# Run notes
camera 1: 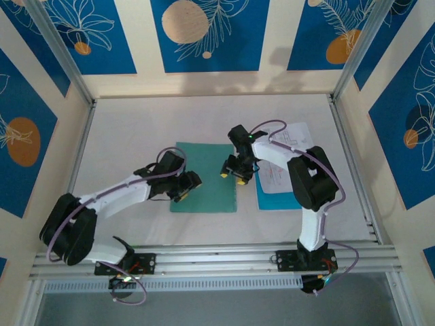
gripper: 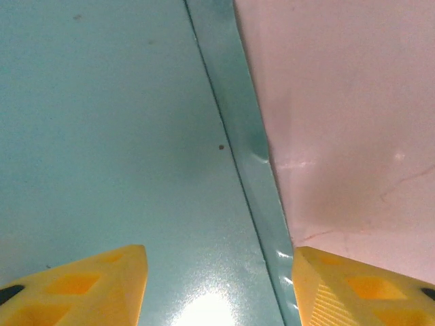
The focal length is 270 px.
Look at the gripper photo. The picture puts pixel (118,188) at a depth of 12.2cm.
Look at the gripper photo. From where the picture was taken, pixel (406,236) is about 8.7cm away.
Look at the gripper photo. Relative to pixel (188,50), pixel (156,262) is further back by 6.9cm.
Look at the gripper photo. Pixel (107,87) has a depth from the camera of 9.3cm.
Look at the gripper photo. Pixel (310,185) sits 8.8cm from the camera.
